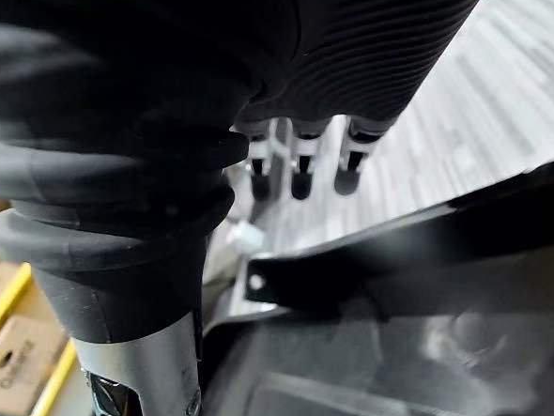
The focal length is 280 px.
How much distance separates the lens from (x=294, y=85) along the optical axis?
0.264 ft

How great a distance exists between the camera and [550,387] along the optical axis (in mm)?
118

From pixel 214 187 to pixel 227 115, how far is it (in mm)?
17

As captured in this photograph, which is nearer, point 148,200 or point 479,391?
point 148,200

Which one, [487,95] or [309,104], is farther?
[487,95]

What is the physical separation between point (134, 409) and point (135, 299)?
4.1 centimetres

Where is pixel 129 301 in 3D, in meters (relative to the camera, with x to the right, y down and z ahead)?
(-0.034, 0.021, 0.062)

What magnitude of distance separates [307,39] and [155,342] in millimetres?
80

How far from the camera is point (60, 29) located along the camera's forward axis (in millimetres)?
33

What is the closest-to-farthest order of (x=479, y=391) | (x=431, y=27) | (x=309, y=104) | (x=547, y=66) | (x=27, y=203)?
(x=27, y=203)
(x=431, y=27)
(x=309, y=104)
(x=479, y=391)
(x=547, y=66)

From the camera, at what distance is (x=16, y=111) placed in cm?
3.9

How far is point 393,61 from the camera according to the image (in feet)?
0.245

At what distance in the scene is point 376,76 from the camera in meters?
0.079

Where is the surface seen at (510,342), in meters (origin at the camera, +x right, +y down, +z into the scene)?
(0.112, 0.065, 0.138)

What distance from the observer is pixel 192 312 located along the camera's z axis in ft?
0.258

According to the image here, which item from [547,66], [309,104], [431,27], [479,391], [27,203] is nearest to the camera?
[27,203]

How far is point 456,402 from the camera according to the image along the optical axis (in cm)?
14.1

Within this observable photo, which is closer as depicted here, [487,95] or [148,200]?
[148,200]

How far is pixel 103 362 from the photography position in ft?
0.222

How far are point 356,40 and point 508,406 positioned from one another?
0.165m

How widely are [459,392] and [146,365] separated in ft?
0.506

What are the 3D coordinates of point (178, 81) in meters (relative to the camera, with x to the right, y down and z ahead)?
(-0.017, -0.022, 0.049)

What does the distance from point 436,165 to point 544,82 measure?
0.265m
